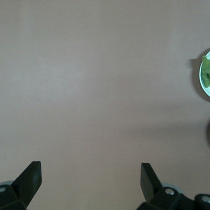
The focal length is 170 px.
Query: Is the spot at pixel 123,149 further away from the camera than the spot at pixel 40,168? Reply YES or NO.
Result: YES
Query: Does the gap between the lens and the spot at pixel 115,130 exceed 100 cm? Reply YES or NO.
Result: NO
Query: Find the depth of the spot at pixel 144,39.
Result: around 58.7 cm
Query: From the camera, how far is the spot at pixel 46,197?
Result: around 65.0 cm
